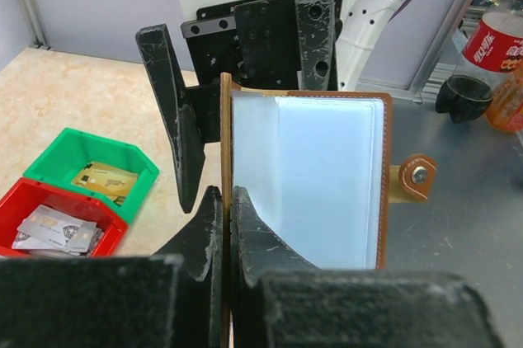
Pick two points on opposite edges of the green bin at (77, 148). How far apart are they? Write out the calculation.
Actual span ≈ 18.4 cm
Edge pixels: (48, 147), (146, 191)
Apparent span = √((146 - 48)² + (191 - 147)²) = 107 px
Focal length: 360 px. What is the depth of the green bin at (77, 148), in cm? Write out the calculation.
Distance from the camera = focal length · actual span / apparent span = 360 · 18.4 / 107 = 61.9 cm
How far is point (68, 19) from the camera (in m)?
0.947
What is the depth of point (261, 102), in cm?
18.1
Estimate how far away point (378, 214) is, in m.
0.191
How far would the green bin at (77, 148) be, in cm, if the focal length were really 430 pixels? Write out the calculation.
Distance from the camera = focal length · actual span / apparent span = 430 · 18.4 / 107 = 73.9 cm
